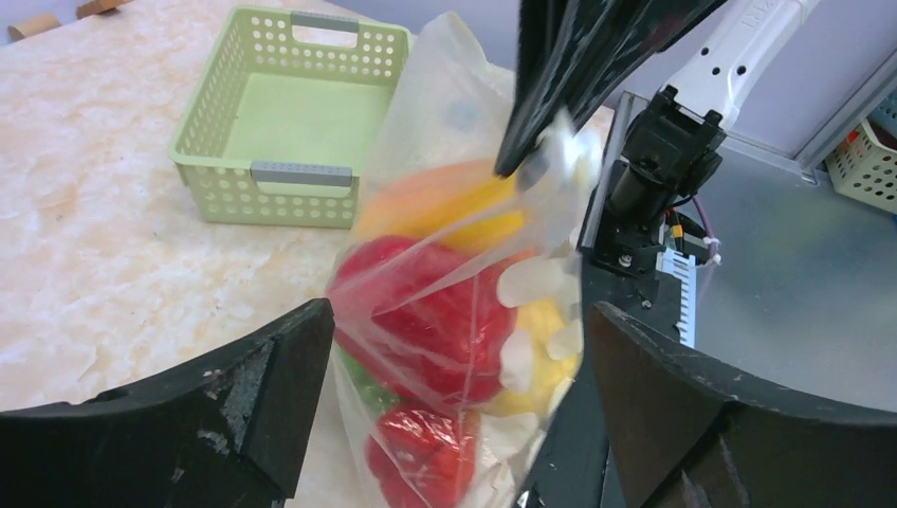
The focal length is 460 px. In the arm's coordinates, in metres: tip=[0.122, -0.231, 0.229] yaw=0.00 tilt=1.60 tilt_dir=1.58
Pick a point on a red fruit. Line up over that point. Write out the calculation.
Red fruit: at (390, 306)
Going straight down, the gripper lands at: (403, 495)
Error right in the image ≈ -0.021 m
Error up in the image ≈ 0.018 m
Image right, in the arm's axes = (cos(yaw), sin(yaw)) = (cos(0.00), sin(0.00)) = (1.000, 0.000)
Image up, in the arm's axes = (-sin(yaw), cos(yaw)) = (0.000, 1.000)
Move = error right × image right + error up × image up = -0.021 × (1.000, 0.000) + 0.018 × (0.000, 1.000) = (-0.021, 0.018) m
Goal = tip + move = (0.122, -0.231) + (-0.021, 0.018) = (0.101, -0.213) m
Length of the move = √((-0.021)² + 0.018²) = 0.028 m
Lined up before the move (within 0.02 m)? 0.028 ≥ 0.02, so no
